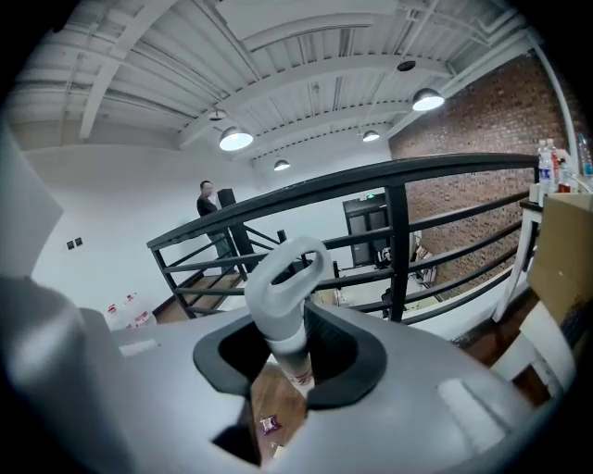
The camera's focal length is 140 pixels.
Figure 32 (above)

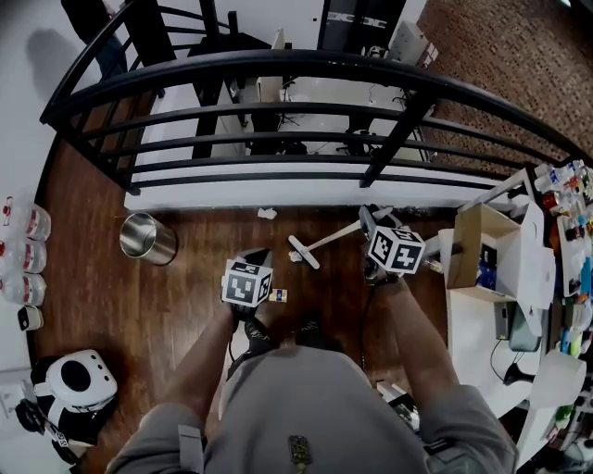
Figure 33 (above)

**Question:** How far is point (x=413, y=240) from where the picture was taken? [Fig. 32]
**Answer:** about 4.33 metres

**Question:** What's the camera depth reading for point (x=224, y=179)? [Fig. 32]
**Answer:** about 3.53 metres

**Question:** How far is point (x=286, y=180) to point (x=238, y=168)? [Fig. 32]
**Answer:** about 2.00 metres

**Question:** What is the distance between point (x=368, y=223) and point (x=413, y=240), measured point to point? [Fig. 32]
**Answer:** about 1.97 metres

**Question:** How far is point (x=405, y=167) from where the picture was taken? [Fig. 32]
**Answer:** about 0.35 metres

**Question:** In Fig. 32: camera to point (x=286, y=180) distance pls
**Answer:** about 5.50 metres

